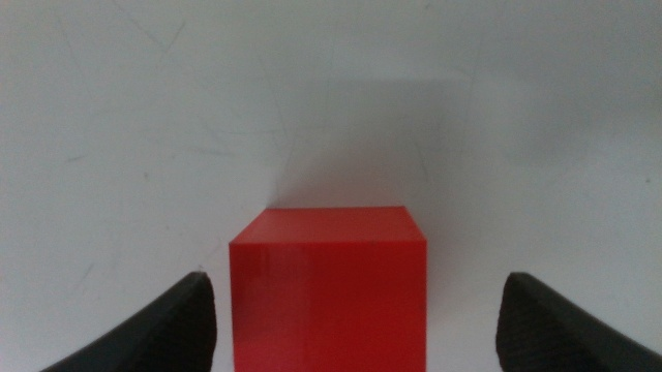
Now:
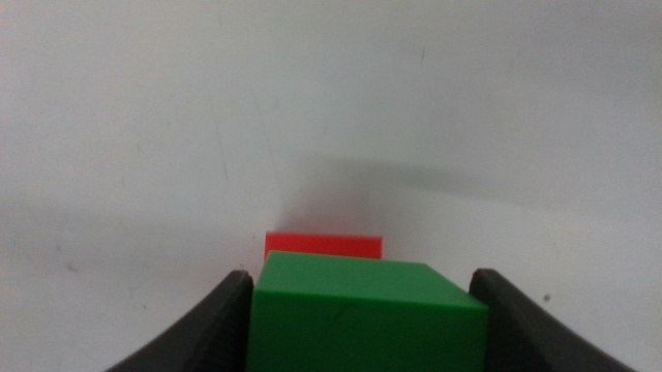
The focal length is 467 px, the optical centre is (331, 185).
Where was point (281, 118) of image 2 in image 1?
out of view
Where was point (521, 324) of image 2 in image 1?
on the gripper
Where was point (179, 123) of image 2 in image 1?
out of view
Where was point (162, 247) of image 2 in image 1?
out of view
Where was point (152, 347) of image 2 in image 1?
on the gripper
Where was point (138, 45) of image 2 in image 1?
out of view
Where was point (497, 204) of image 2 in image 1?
out of view
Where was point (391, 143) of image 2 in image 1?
out of view
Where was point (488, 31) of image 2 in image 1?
out of view
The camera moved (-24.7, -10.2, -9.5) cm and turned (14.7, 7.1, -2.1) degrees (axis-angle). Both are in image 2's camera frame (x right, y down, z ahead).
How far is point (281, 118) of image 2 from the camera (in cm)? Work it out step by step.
Same point in image 1: out of view, so can't triangulate
Estimated depth ≈ 24.8 cm
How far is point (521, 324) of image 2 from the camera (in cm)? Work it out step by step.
Same point in image 1: it moves with the camera, so can't triangulate
Estimated depth ≈ 8.9 cm
